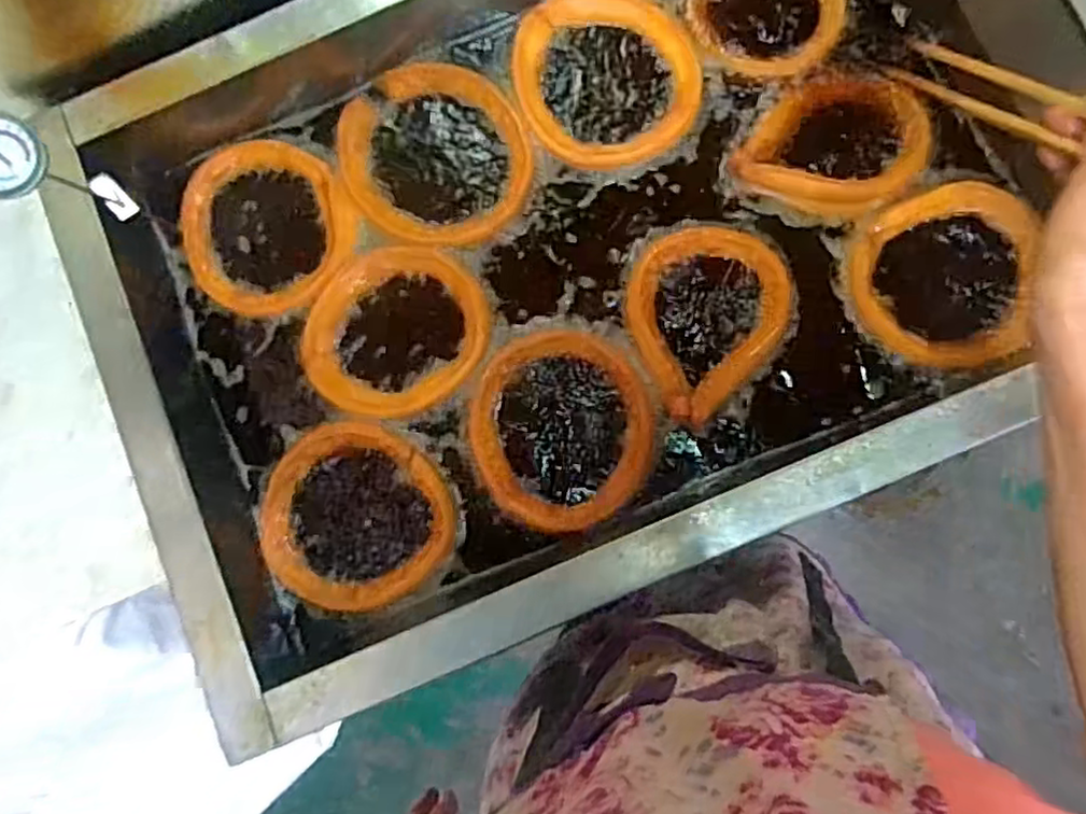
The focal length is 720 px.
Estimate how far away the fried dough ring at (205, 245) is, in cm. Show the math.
Edge pixels: (265, 139), (265, 319)
Actual span ≈ 17.1 cm
Span in the image = 319 - 139 = 180 px
Distance from the camera = focal length × actual span / span in the image = 720 × 17.1 / 180 = 68.4 cm
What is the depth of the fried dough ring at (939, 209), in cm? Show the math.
Edge pixels: (841, 275), (1031, 275)
Actual span ≈ 16.3 cm
Span in the image = 1031 - 841 = 190 px
Distance from the camera = focal length × actual span / span in the image = 720 × 16.3 / 190 = 61.8 cm
